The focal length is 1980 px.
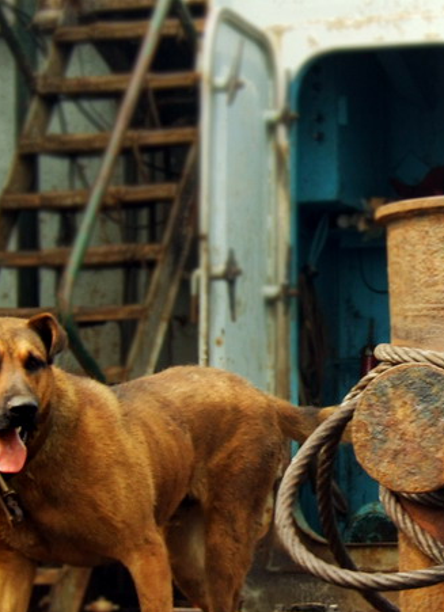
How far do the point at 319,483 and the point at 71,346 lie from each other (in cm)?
330

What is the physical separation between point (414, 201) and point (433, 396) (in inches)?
24.2

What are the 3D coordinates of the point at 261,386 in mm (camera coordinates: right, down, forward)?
(194, 395, 9776)

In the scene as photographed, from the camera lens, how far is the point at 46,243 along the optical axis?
478 inches

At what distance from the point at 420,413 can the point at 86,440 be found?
1171 mm

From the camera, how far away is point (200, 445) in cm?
655

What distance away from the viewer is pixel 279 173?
32.3 feet

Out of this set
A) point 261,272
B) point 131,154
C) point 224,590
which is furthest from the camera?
point 131,154

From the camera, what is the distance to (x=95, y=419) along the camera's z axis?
590cm

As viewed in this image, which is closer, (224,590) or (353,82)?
(224,590)

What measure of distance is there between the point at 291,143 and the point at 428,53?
2234 millimetres

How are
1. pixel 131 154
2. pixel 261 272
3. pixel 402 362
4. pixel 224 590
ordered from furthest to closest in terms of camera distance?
pixel 131 154 > pixel 261 272 > pixel 224 590 > pixel 402 362

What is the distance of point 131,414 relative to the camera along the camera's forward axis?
6.12 metres

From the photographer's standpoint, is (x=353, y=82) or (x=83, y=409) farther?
(x=353, y=82)

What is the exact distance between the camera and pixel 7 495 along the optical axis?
223 inches

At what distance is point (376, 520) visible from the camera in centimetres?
914

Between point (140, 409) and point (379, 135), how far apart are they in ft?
20.3

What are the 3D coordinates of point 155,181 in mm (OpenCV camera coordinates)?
(-401, -752, 11940)

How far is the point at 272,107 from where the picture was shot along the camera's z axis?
9.84 metres

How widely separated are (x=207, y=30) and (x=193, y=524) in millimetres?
3052

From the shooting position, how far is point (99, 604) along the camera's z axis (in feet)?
28.4

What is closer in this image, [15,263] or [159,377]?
[159,377]

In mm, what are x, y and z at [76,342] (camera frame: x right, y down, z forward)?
(-662, 167, 9019)
